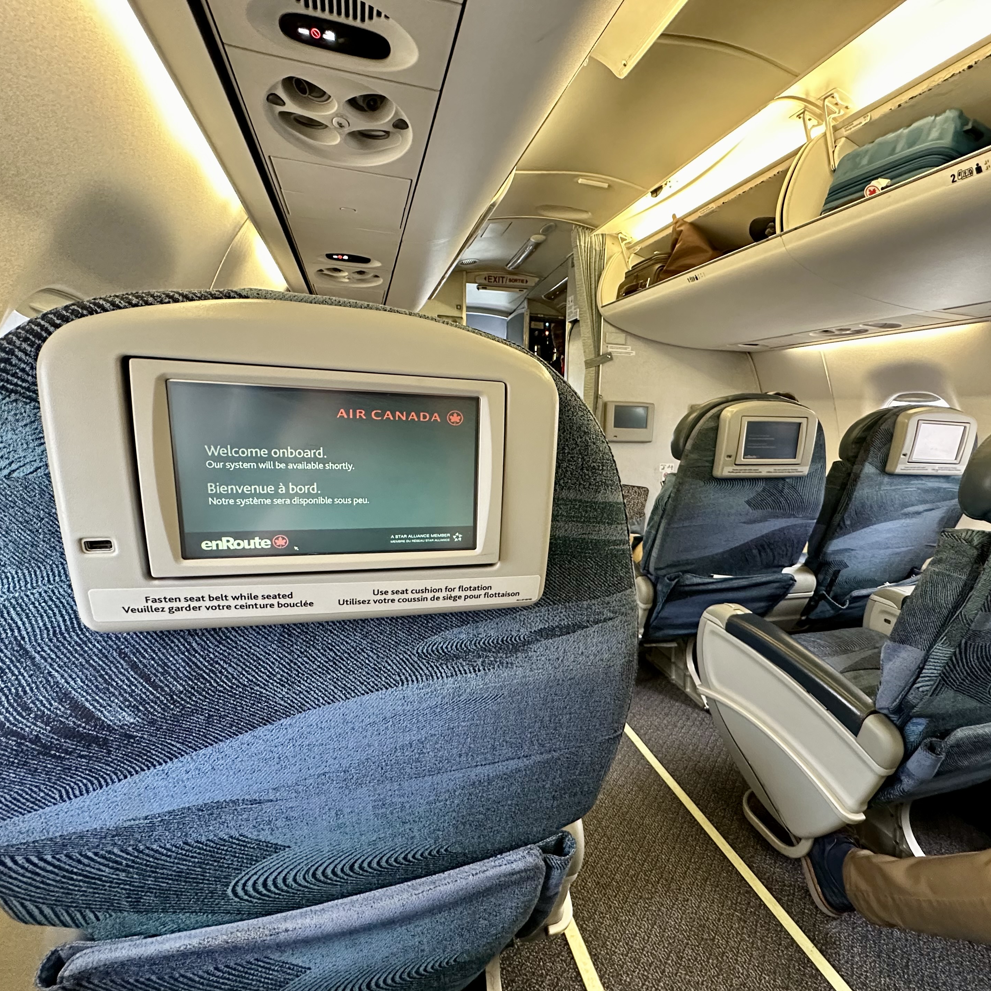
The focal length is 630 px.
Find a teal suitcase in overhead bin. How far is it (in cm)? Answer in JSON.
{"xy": [906, 155], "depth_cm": 131.5}
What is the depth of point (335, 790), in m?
0.525
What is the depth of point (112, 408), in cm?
43.2
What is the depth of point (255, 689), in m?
0.494
